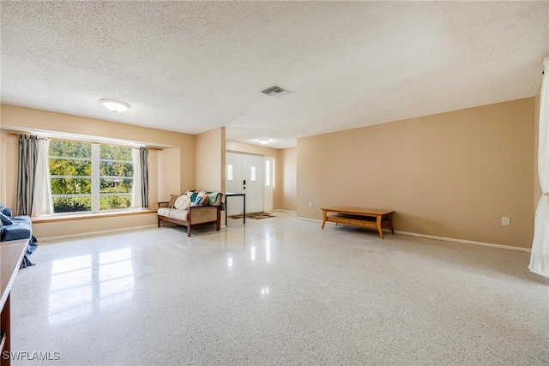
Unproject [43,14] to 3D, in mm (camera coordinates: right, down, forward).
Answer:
(-1741, -1272, 1637)

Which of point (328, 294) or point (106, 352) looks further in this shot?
point (328, 294)

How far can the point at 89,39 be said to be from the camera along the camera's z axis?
6.31ft

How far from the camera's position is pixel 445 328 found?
5.08ft

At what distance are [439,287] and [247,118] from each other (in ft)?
12.7

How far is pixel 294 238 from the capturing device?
4.09 metres

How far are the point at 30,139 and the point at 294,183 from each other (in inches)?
254

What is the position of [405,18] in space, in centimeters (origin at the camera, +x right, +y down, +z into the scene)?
(103, -130, 171)

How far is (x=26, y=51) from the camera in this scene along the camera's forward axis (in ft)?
6.83

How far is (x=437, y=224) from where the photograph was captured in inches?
158

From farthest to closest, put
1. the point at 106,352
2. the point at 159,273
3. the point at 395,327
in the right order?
the point at 159,273, the point at 395,327, the point at 106,352

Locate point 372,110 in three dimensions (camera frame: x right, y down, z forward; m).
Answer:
(1.74, -1.29, 3.84)

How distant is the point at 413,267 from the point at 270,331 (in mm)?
2059

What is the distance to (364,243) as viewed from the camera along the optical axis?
12.2ft

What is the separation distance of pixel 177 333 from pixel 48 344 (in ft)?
2.60

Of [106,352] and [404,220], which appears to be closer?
[106,352]

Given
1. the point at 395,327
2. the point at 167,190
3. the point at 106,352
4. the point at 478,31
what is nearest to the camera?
the point at 106,352

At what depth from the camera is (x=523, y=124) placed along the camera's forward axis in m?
3.27

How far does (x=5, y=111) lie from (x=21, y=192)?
55.0 inches

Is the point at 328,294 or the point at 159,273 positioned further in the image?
the point at 159,273

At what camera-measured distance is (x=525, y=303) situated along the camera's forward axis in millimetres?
1863

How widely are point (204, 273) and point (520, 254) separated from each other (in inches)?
173

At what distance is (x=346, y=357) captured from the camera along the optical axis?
1294 mm
